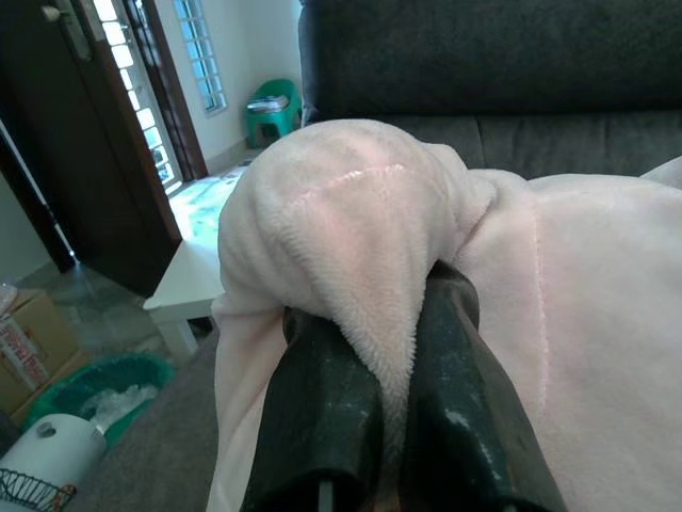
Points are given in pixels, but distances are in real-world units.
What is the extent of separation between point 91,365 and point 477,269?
105.0cm

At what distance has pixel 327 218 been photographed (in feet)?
0.20

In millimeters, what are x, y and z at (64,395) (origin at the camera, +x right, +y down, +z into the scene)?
(-589, 302, 897)

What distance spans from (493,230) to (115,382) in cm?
104.4

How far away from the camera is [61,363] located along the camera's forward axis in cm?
98.1

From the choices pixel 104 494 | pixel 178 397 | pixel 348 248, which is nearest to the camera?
pixel 348 248

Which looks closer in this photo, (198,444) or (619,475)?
(619,475)

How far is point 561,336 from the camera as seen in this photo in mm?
99

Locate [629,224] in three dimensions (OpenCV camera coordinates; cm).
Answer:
(7.2, -0.7, 10.9)

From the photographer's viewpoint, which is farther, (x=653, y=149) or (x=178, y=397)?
(x=653, y=149)

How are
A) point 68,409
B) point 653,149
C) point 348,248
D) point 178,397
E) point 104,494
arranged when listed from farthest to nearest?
point 68,409, point 653,149, point 178,397, point 104,494, point 348,248

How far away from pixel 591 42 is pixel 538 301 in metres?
0.53

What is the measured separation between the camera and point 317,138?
2.93 inches

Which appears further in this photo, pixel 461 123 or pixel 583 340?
pixel 461 123

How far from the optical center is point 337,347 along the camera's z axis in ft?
0.20

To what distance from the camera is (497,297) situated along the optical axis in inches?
4.10

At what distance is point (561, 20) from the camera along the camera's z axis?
1.654ft

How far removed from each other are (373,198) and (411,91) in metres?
0.57

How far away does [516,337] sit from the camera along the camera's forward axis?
0.10 m

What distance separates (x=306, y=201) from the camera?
0.06 meters

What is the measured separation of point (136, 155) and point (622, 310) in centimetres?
118.8

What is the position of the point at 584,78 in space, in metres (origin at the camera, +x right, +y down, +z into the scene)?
(0.292, -0.211, 0.523)

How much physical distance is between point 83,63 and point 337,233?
4.069 ft
